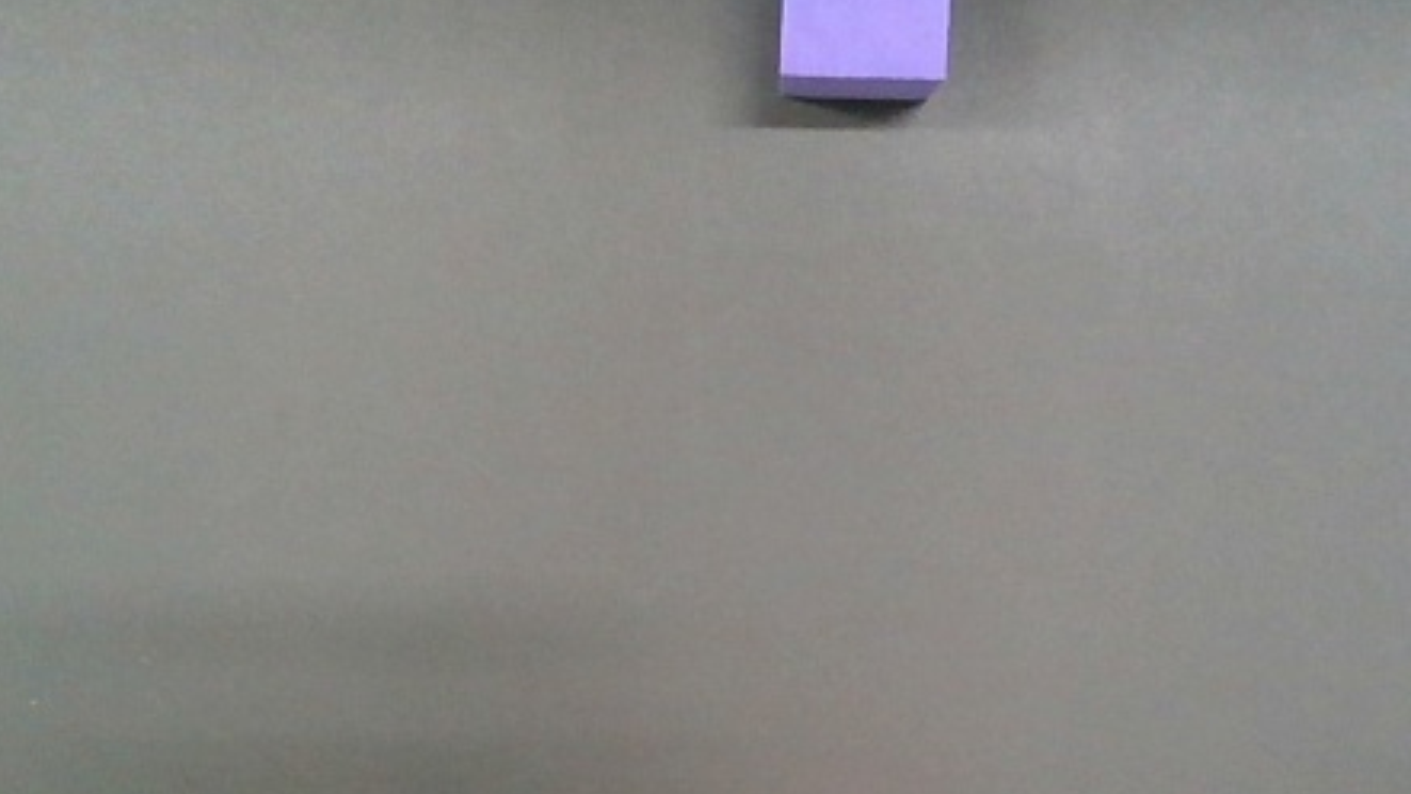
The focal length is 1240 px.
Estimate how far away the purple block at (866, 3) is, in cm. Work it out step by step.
True size ≈ 6.0 cm
Endpoints: (785, 3), (948, 3)
Size in pixels = 948 - 785 = 163 px
Distance from the camera = focal length * true size / size in pixels = 1240 * 6.0 / 163 = 45.6 cm
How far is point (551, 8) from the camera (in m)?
0.510
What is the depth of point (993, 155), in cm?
51.8
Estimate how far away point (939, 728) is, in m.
0.571
